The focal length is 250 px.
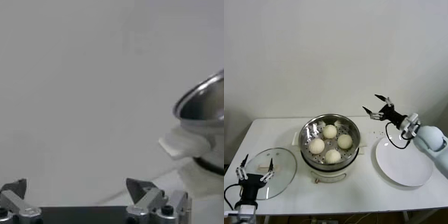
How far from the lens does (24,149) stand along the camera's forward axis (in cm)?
65.7

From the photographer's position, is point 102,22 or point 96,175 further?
point 96,175

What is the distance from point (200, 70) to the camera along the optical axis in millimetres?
685

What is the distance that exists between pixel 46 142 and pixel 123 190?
9.99 inches

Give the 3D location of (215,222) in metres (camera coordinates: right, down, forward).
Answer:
(0.177, 0.192, 0.464)

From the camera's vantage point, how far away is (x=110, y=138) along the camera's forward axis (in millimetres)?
683

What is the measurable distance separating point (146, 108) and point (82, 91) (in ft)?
0.572

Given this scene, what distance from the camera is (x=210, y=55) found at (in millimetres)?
683

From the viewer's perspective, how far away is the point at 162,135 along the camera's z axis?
0.698m

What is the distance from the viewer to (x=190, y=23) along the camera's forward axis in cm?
66.7

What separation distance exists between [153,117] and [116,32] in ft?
0.783

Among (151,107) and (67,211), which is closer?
(67,211)

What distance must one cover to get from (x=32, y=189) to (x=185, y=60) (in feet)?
1.744

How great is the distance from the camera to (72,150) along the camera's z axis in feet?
2.212

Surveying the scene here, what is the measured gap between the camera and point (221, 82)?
0.477 metres

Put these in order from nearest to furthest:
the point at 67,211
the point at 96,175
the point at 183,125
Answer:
the point at 67,211 → the point at 183,125 → the point at 96,175

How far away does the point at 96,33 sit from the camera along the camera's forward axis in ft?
2.113

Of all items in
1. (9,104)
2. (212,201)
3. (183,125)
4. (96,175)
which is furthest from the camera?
(96,175)

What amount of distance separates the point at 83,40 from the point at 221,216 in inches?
18.92

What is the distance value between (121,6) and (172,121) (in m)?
0.322

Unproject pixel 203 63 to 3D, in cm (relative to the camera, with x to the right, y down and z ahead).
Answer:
(22.2, -12.0, 68.4)

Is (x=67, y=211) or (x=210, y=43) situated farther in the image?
(x=210, y=43)

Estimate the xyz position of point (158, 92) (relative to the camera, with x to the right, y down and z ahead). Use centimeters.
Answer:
(11.7, -5.0, 68.1)
